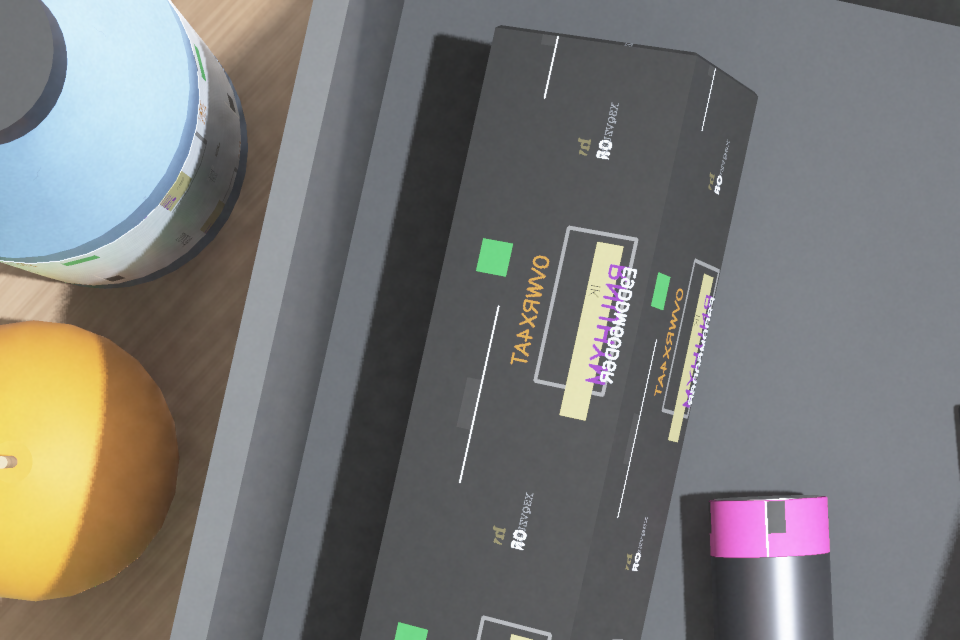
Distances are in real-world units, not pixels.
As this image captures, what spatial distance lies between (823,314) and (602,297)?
0.239 ft

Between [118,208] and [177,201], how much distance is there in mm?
33

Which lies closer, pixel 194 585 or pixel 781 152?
pixel 194 585

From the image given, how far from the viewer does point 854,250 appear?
1.822 ft

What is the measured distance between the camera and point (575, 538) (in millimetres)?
500

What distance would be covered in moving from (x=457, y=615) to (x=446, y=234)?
94 millimetres

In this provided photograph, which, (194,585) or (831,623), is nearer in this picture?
(194,585)

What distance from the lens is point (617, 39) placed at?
558mm

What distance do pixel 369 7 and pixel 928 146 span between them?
5.72 inches

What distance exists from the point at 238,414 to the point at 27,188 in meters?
0.056

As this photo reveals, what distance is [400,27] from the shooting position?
22.01 inches

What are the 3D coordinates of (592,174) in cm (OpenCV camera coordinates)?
(2.3, -3.0, 50.9)

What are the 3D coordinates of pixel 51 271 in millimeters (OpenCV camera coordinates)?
(-87, -10, 498)

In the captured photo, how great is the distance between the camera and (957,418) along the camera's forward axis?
0.553 meters

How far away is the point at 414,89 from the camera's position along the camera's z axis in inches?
21.99

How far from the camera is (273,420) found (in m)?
0.471

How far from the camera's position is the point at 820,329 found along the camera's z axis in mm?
555

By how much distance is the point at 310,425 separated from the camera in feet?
1.822

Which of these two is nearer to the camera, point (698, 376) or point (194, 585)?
point (194, 585)

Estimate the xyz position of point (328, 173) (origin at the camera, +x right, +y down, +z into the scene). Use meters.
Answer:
(-0.029, -0.028, 0.473)

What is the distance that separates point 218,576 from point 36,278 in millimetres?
146
